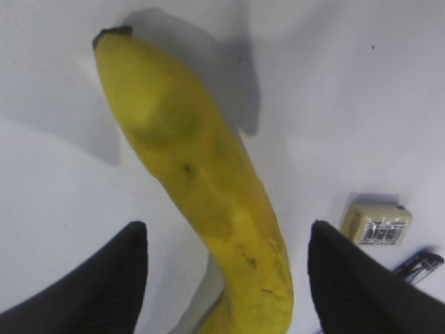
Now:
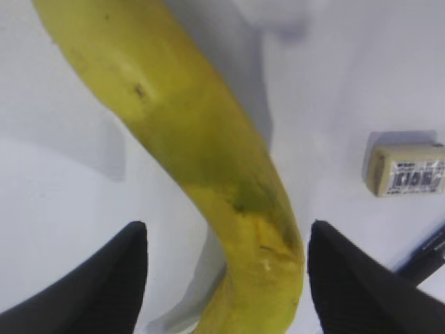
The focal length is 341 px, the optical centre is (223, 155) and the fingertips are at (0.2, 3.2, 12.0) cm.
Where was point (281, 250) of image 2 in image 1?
[279, 293]
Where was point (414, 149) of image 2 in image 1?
[383, 210]
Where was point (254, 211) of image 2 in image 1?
[263, 263]
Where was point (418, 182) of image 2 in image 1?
[383, 237]
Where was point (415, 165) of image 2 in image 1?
[382, 223]
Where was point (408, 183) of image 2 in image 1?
[375, 237]
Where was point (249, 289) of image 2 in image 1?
[248, 324]
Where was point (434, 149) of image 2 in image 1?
[398, 211]
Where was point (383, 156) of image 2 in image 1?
[359, 214]
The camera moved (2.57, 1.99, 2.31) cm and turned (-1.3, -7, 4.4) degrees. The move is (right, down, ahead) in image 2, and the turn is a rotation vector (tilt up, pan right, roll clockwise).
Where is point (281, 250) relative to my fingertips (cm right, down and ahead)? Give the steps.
In image 1: (279, 293)
Lens distortion: small
Without the rotation = (279, 293) rotated by (1.3, 7, -4.4) degrees = (333, 282)
Shift in x = 333 - 281 = 52 px
Pixels from centre = 333 - 223 = 110 px
Depth = (focal length · move right - pixels from centre · move ahead) / shift = (341 · 2.57 - 110 · 2.31) / 52 = (876.37 - 254.1) / 52 = 622.27 / 52 = 12.0 cm
Right of the camera = (x - centre x) · depth / focal length = (281 - 223) · 12.0 / 341 = 2.0 cm
Down from the camera = (y - centre y) · depth / focal length = (250 - 155) · 12.0 / 341 = 3.3 cm
From the fingertips = (right, down, depth) - fingertips = (2.0, 3.3, 12.0) - (0.2, 3.2, 12.0) = (1.8, 0.1, 0.0) cm
Is that point where the fingertips would close? yes
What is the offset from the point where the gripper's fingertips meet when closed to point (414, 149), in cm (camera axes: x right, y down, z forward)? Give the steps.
In image 1: (383, 210)
Lens distortion: small
Without the rotation = (383, 210) rotated by (1.3, 7, -4.4) degrees = (440, 191)
Shift in y = 191 - 149 = 42 px
Pixels from centre = 191 - 155 = 36 px
Depth = (focal length · move down - pixels from centre · move ahead) / shift = (341 · 1.99 - 36 · 2.31) / 42 = (678.59 - 83.16) / 42 = 595.43 / 42 = 14.2 cm
Right of the camera ≈ 7.8 cm
Down from the camera ≈ -0.2 cm
From the fingertips = (right, down, depth) - fingertips = (7.8, -0.2, 14.2) - (0.2, 3.2, 12.0) = (7.6, -3.4, 2.2) cm
Is that point where the fingertips would close? no
